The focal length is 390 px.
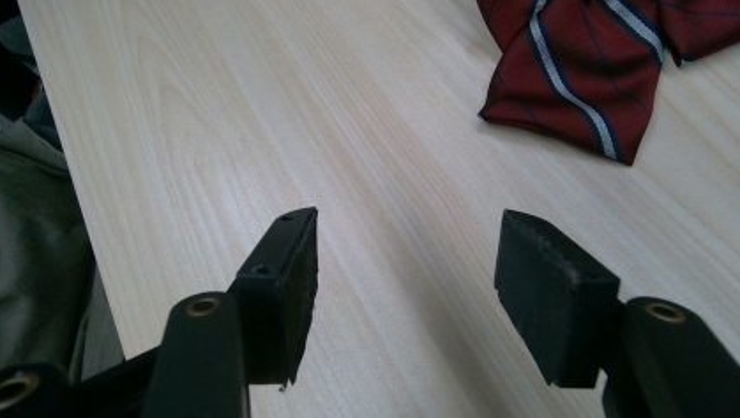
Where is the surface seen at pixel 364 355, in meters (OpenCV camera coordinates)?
(-0.002, 0.057, 0.150)

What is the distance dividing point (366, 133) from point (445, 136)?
36mm

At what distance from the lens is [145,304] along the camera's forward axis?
0.586ft

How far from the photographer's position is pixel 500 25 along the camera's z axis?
6.42 inches

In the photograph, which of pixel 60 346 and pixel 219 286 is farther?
pixel 60 346

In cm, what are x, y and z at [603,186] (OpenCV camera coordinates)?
(8.9, -0.9, 14.6)

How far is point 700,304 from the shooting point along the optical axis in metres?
0.129

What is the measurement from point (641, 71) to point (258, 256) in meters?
0.161

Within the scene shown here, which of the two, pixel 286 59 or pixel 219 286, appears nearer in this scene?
pixel 219 286

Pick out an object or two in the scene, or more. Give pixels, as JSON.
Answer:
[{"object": "red striped bow tie", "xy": [597, 57]}]

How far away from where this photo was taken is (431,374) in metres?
0.143

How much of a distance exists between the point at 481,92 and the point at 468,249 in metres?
0.070

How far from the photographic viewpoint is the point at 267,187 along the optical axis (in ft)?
0.591

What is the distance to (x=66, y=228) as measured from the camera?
0.275m

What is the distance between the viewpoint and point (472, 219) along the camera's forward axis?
155mm

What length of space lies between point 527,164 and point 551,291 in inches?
3.61

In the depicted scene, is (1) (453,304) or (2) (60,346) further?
(2) (60,346)

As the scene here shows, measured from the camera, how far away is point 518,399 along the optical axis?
0.134 meters
